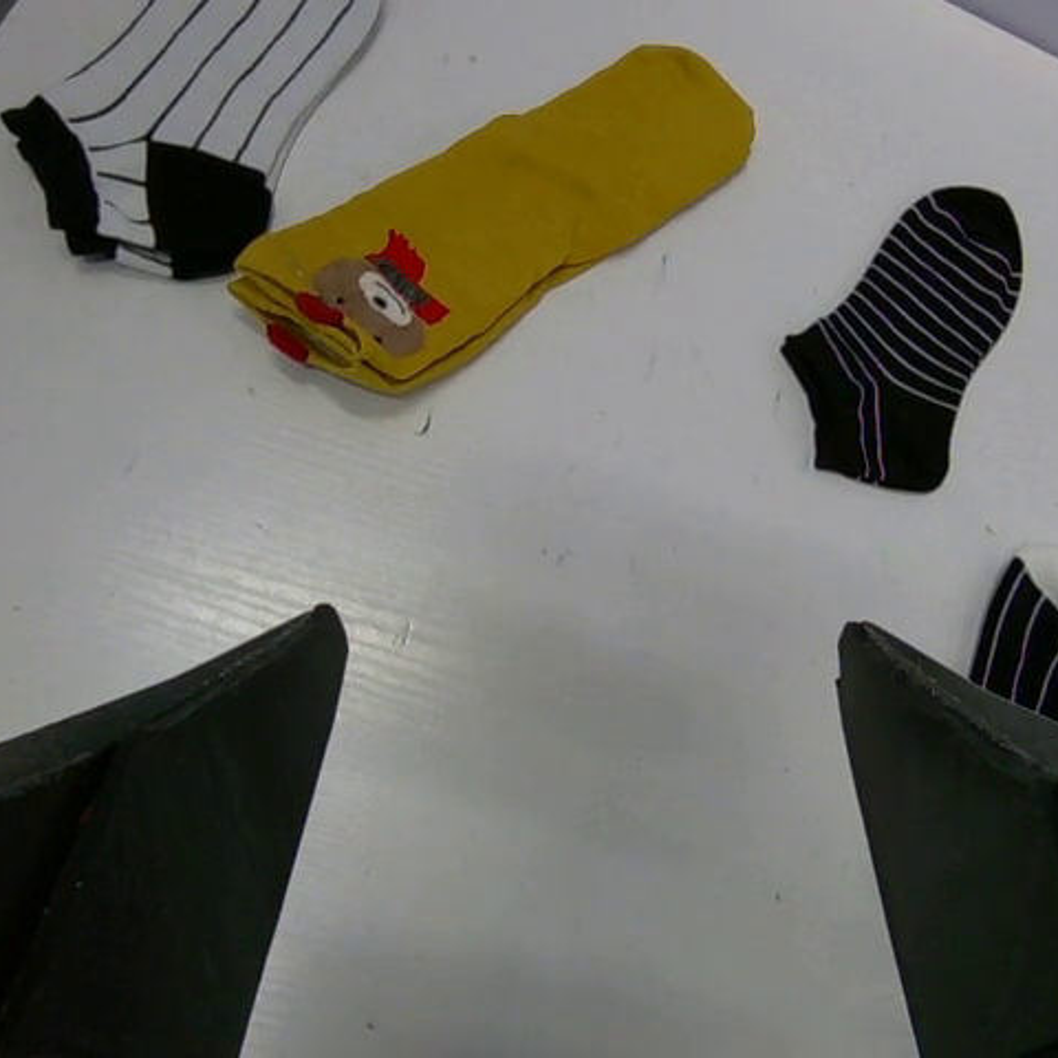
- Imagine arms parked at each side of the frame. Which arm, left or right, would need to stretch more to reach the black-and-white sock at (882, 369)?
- Left.
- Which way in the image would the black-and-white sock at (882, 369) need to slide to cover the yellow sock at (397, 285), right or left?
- Left.
